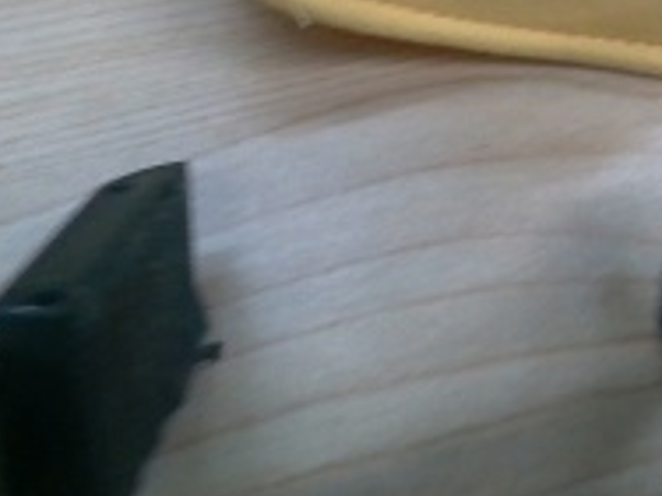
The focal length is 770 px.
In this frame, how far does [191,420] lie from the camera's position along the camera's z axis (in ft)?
0.34

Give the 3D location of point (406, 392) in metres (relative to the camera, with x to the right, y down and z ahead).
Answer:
(0.010, 0.019, 0.103)

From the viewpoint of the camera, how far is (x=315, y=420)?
102 mm

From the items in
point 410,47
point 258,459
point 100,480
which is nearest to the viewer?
point 100,480

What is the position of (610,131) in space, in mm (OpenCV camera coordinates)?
(43, -18, 115)

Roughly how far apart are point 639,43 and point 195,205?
7.1 cm

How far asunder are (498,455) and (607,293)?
0.090 feet

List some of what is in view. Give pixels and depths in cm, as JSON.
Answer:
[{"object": "stitched brim", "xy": [603, 43], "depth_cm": 11.3}]

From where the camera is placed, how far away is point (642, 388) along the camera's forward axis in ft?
0.33

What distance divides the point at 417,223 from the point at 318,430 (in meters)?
0.03

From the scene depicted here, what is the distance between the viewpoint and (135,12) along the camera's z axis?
12.6 centimetres

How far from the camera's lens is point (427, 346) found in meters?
0.10

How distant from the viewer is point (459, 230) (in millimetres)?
110

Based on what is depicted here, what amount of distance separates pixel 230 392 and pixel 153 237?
3.2cm

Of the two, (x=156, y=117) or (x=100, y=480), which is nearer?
(x=100, y=480)

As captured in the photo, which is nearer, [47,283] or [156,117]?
[47,283]

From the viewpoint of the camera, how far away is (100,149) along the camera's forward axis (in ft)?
0.39

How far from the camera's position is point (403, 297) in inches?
4.23
